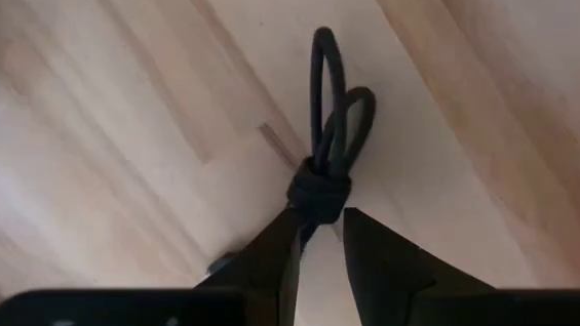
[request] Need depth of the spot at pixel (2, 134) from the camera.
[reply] Roughly 6.0 inches
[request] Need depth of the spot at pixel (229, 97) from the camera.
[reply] Roughly 4.6 inches
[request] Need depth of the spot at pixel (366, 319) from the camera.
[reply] Roughly 3.3 inches
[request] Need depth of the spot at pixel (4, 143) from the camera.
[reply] Roughly 6.1 inches
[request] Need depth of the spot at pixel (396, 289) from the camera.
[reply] Roughly 2.5 inches
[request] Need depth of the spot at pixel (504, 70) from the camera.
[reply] Roughly 3.6 inches
